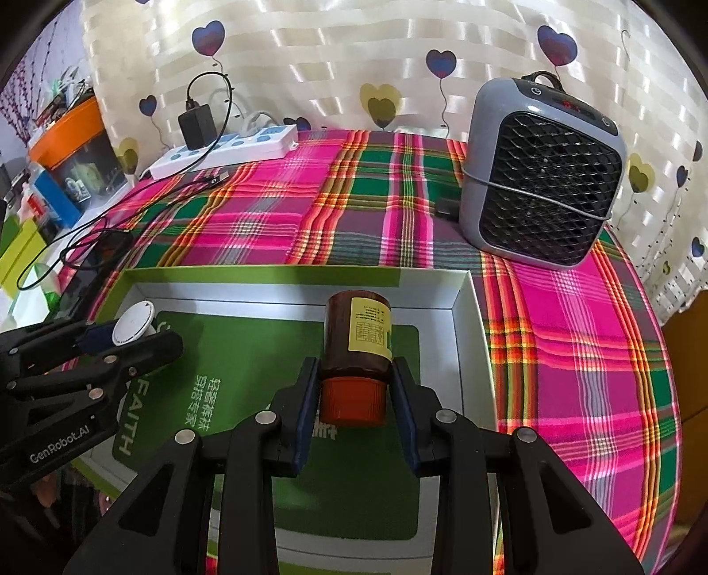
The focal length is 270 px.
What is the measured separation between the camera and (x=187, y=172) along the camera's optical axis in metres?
0.330

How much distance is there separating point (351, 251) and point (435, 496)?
0.165 metres

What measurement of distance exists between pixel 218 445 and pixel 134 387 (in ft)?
0.413

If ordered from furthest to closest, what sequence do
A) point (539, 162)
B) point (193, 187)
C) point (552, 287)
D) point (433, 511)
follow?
point (193, 187)
point (552, 287)
point (539, 162)
point (433, 511)

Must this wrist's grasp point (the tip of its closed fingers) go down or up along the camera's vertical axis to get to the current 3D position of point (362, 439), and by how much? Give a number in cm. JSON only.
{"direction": "down", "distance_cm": 3.3}

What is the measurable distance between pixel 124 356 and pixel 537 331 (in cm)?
23.6

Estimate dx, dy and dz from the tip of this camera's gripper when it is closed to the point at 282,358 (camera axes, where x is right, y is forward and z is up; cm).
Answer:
(-4.0, 1.7, 0.2)

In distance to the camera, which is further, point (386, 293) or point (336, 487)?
point (386, 293)

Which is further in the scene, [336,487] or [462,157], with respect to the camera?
[462,157]

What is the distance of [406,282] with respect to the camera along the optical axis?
143 millimetres

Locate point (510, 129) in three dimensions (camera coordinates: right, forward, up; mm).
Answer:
(90, 113, 94)

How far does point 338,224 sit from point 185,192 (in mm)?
232

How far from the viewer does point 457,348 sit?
0.144 meters

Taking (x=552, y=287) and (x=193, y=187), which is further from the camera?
(x=193, y=187)

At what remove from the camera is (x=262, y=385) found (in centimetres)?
13.7

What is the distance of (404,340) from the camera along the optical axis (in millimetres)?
150

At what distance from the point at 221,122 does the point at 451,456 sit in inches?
20.73

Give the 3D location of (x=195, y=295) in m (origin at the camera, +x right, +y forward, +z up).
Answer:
(-0.110, 0.169, 0.001)

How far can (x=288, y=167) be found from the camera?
0.959 feet

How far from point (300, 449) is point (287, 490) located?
6.0 cm

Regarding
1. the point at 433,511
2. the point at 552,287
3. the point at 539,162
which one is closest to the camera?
the point at 433,511

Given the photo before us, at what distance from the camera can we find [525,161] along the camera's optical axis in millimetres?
122

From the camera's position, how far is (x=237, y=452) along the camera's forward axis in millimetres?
61

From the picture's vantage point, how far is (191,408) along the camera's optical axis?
128mm

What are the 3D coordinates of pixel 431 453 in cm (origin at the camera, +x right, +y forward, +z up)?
(2.3, 6.7, -4.5)

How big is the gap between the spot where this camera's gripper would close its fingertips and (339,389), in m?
0.030

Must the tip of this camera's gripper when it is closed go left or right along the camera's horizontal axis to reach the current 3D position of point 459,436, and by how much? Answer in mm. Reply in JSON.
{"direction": "right", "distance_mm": 30}
